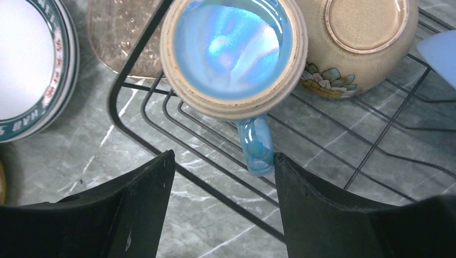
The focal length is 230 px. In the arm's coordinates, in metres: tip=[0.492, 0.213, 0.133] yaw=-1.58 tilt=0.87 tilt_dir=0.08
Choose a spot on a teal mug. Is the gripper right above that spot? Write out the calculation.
Teal mug: pixel (233, 41)
Spot straight below the gripper: (238, 143)
Error right in the image ≈ 0.009 m (measured in the arm's xy plane; from this camera angle, the point appears left of the landing spot)
Error up in the image ≈ 0.065 m
Image right, in the arm's axes = (cos(yaw), sin(yaw)) = (cos(-1.58), sin(-1.58)) = (-0.009, -1.000)
Image up, in the arm's axes = (-sin(yaw), cos(yaw)) = (1.000, -0.009)
Move = error right · image right + error up · image up = 0.009 · (-0.009, -1.000) + 0.065 · (1.000, -0.009) = (0.065, -0.010) m
Goal = tip + move = (0.492, 0.213) + (0.065, -0.010) = (0.557, 0.203) m
Distance to move = √(0.065² + (-0.010)²) = 0.066 m
Lined up (within 0.02 m)? 0.066 ≥ 0.02, so no
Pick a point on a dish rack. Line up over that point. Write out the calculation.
Dish rack: pixel (377, 127)
Spot straight below the gripper: (238, 143)
Error right in the image ≈ 0.152 m
Error up in the image ≈ 0.018 m
Image right, in the arm's axes = (cos(yaw), sin(yaw)) = (cos(-1.58), sin(-1.58)) = (-0.009, -1.000)
Image up, in the arm's axes = (-sin(yaw), cos(yaw)) = (1.000, -0.009)
Move = error right · image right + error up · image up = 0.152 · (-0.009, -1.000) + 0.018 · (1.000, -0.009) = (0.017, -0.152) m
Goal = tip + move = (0.492, 0.213) + (0.017, -0.152) = (0.509, 0.061) m
Distance to move = √(0.017² + (-0.152)²) = 0.153 m
Lined up before moving (within 0.02 m)? 0.153 ≥ 0.02, so no
